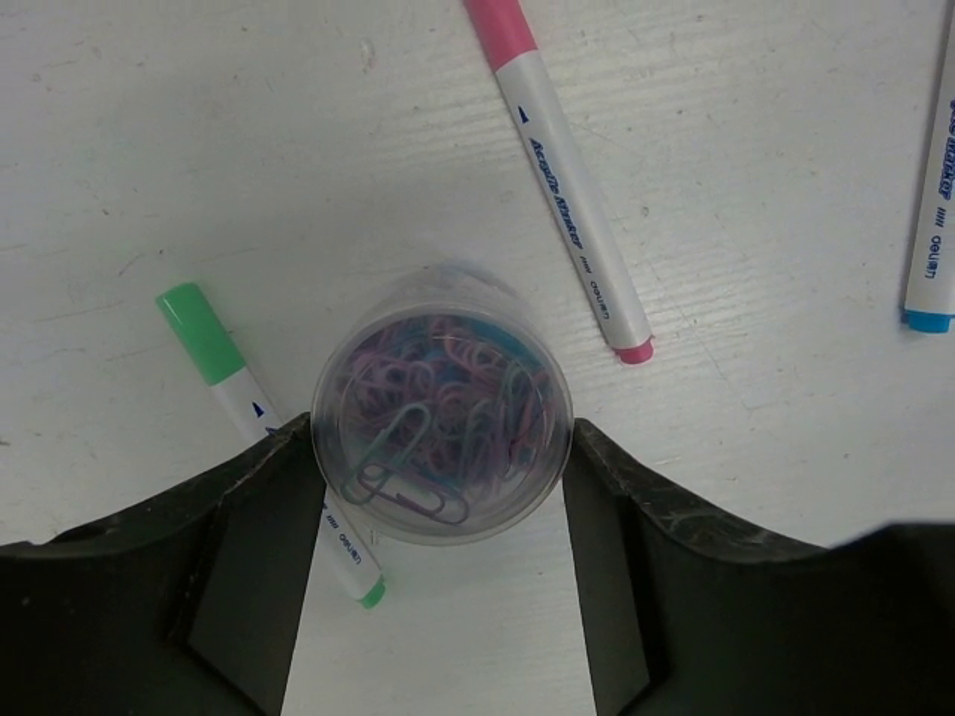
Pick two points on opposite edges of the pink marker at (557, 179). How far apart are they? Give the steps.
Actual size ≈ 1.3 cm
Opposite edges: (542, 186), (585, 168)
Size in pixels = sqrt((585 - 542)^2 + (186 - 168)^2) = 47 px
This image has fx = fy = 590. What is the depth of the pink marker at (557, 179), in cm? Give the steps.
Distance from the camera = focal length * actual size / size in pixels = 590 * 1.3 / 47 = 16.3 cm
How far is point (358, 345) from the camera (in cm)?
13.4
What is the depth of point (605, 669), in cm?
10.3
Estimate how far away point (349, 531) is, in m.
0.20
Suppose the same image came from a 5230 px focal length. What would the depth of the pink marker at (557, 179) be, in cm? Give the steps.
Distance from the camera = focal length * actual size / size in pixels = 5230 * 1.3 / 47 = 144.7 cm
